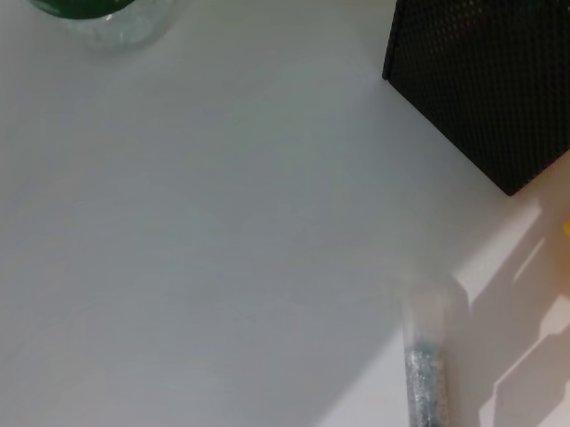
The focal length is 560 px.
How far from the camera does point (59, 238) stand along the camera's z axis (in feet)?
0.735

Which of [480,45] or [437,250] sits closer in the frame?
[480,45]

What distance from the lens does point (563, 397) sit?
0.198 meters

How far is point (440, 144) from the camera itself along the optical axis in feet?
0.730

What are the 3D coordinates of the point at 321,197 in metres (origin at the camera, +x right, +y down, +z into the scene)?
(0.014, -0.006, 0.221)

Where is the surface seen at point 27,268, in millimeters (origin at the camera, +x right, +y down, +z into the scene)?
(-101, 21, 222)

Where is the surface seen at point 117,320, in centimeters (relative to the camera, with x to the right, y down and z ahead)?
(-6.4, 4.1, 21.5)

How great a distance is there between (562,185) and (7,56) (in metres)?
0.234

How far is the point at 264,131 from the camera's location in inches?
9.03

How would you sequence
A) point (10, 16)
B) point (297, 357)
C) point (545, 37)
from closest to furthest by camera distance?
point (545, 37) < point (297, 357) < point (10, 16)

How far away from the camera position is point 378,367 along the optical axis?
8.04 inches

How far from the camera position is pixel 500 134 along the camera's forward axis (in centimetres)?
19.0

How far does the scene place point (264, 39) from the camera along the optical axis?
0.240 m

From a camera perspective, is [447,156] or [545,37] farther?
[447,156]

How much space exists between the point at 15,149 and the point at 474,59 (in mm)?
181

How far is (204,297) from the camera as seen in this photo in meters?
0.214

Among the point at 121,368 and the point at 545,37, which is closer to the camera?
the point at 545,37

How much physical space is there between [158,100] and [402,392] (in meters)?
0.150

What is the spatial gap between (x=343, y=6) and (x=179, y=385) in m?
0.168

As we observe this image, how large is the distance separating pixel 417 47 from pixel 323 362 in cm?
11.6

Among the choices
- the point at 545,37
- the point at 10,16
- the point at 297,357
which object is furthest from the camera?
the point at 10,16

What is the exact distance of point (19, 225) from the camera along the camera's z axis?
8.92 inches

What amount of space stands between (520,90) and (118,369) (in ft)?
0.548
